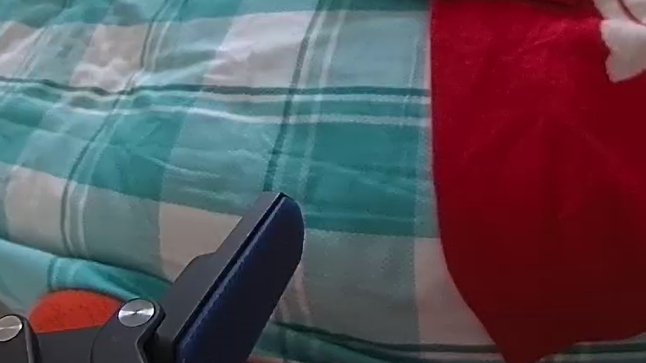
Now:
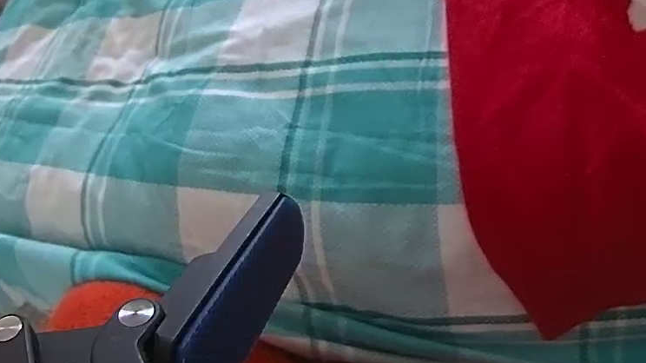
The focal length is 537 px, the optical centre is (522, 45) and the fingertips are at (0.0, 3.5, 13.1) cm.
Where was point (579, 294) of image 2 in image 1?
[546, 329]
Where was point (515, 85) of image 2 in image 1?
[495, 127]
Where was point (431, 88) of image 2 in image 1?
[413, 124]
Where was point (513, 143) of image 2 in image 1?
[491, 184]
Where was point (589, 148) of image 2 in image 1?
[563, 192]
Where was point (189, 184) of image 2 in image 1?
[172, 200]
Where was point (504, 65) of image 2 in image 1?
[485, 107]
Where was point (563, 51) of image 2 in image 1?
[543, 97]
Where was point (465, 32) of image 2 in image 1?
[449, 72]
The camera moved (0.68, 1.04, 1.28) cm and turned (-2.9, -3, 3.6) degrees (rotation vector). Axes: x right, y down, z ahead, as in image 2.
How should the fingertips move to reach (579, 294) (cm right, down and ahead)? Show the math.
In image 1: (546, 329)
Lens distortion: too large to triangulate
Depth ≈ 25.9 cm
Right of the camera ≈ 3.0 cm
Down from the camera ≈ 13.1 cm
From the fingertips = (right, down, depth) - fingertips = (3.0, 13.1, 25.9) - (0.0, 3.5, 13.1) = (3.0, 9.6, 12.8) cm
Would closing now pinch that exact spot? no
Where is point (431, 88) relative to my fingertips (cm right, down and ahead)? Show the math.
In image 1: (413, 124)
Lens distortion: too large to triangulate
Depth ≈ 31.3 cm
Right of the camera = (x - centre x) * depth / focal length = (431 - 522) * 31.3 / 537 = -5.3 cm
Down from the camera = (y - centre y) * depth / focal length = (88 - 45) * 31.3 / 537 = 2.5 cm
From the fingertips = (right, down, depth) - fingertips = (-5.3, 2.5, 31.3) - (0.0, 3.5, 13.1) = (-5.3, -1.0, 18.2) cm
Would closing now pinch that exact spot? no
